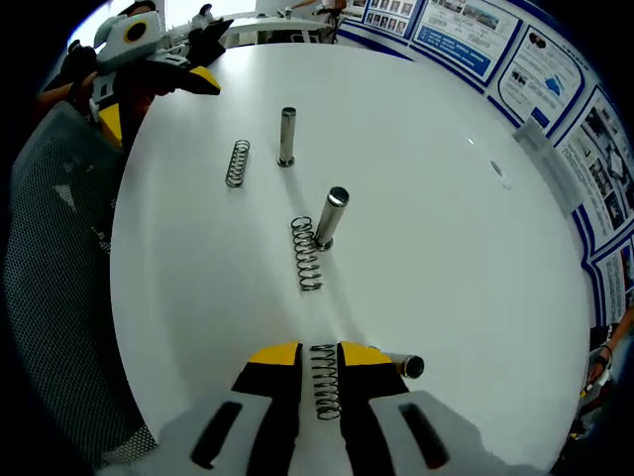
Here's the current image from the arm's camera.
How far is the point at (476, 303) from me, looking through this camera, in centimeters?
15.9 centimeters
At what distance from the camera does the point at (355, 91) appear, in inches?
11.4 inches
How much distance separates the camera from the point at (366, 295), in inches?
5.8 inches
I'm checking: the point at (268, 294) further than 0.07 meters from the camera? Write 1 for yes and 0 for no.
1
